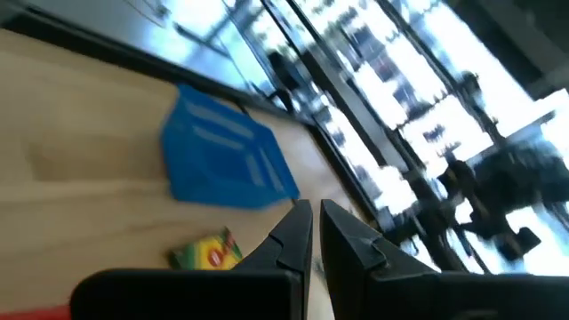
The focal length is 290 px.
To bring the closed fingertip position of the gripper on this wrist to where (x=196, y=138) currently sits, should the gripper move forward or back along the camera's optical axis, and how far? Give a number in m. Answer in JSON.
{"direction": "forward", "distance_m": 0.142}

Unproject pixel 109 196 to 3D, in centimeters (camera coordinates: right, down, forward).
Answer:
(-13.6, 2.6, 21.9)

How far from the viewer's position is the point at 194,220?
0.893 feet

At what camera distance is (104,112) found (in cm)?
26.3

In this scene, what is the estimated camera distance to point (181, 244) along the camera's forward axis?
0.807 ft

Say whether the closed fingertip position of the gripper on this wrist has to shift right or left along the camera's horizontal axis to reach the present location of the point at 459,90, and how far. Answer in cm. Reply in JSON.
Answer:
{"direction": "right", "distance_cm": 127.6}

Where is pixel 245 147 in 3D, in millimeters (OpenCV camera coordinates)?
(-57, -22, 399)

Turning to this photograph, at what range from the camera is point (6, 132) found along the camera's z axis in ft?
0.620

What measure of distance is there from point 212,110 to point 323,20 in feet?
9.688

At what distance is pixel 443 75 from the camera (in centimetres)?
224.2

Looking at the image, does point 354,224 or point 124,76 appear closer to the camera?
point 354,224

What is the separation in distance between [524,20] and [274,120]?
2535mm

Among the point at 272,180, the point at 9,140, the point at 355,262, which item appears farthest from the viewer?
the point at 272,180

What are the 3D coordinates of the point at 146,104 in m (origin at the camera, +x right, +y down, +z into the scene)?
(-0.154, -0.064, 0.314)

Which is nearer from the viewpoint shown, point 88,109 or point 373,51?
point 88,109

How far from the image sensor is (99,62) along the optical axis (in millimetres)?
295

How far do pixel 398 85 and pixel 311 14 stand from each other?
4.158 feet

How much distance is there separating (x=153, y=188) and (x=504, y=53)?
8.804ft

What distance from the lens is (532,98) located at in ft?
6.343

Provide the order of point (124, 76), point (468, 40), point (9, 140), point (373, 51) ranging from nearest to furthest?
1. point (9, 140)
2. point (124, 76)
3. point (468, 40)
4. point (373, 51)

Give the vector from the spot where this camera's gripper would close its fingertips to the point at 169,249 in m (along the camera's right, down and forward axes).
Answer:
(-0.106, 0.051, 0.124)

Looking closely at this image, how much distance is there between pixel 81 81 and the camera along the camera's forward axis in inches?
10.30

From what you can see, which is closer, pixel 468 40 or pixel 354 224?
pixel 354 224

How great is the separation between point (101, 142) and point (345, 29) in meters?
2.918

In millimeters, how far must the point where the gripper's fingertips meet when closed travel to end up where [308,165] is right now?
499

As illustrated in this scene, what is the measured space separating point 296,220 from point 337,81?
210.0 centimetres

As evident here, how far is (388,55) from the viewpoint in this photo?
2497 mm
